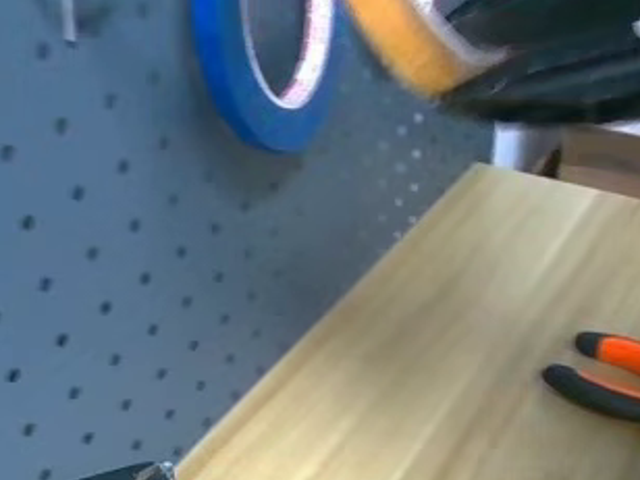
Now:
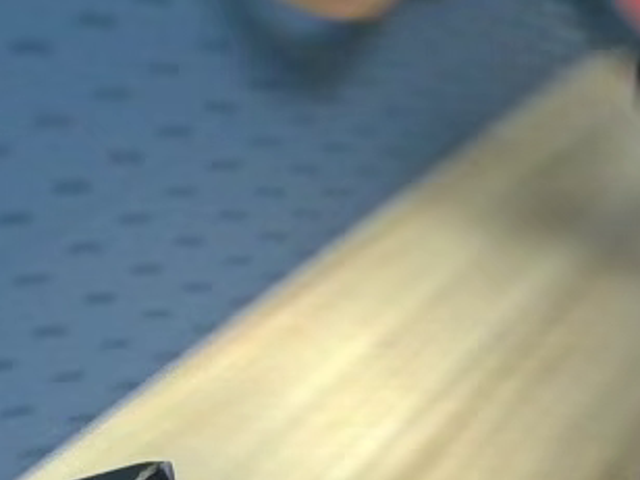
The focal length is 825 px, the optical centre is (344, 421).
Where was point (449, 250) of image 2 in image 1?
[316, 430]
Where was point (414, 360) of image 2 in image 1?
out of view
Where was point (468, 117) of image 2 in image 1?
[318, 285]
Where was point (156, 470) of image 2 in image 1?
on the gripper
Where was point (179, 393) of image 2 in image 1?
out of view
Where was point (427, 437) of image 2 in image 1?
out of view
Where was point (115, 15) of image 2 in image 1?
out of view
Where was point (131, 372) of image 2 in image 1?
out of view
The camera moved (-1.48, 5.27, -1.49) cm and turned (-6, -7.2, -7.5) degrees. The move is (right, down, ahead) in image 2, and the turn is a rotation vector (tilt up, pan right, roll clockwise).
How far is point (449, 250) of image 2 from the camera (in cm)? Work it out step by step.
Match in image 1: (316, 430)
Lens distortion: small
With the camera's turn undone = (316, 430) rotated by (6, 7.2, 7.5) degrees = (425, 346)
Shift in y = 346 − 250 = 96 px
Pixels from centre = 346 − 421 = -75 px
Depth = (focal length × move down − pixels from centre × move ahead) / shift = (825 × 5.27 − (-75) × (-1.49)) / 96 = (4347.75 − 111.75) / 96 = 4236 / 96 = 44.1 cm
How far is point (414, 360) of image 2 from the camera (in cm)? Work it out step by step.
Match in image 1: out of view, so can't triangulate
Depth ≈ 38.1 cm
